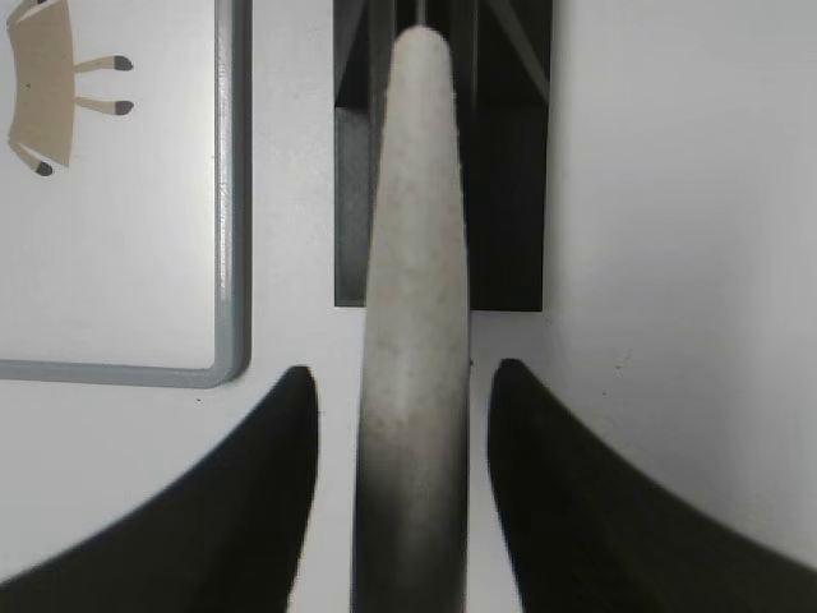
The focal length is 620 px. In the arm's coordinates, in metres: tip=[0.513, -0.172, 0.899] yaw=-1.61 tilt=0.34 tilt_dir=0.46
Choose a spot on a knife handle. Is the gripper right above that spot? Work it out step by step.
Knife handle: at (415, 321)
Spot straight below the gripper: (405, 414)
Offset right in the image ≈ 0.005 m
Offset up in the image ≈ 0.022 m
Image right, in the arm's axes = (cos(yaw), sin(yaw)) = (cos(-1.61), sin(-1.61)) = (-0.039, -0.999)
Image up, in the arm's axes = (-sin(yaw), cos(yaw)) = (0.999, -0.039)
Move = offset right × image right + offset up × image up = 0.005 × (-0.039, -0.999) + 0.022 × (0.999, -0.039) = (0.022, -0.006) m
Goal = tip + move = (0.513, -0.172) + (0.022, -0.006) = (0.535, -0.178) m
Distance to move = √(0.022² + (-0.006)²) = 0.023 m
Lined up (within 0.02 m)? 0.023 ≥ 0.02, so no
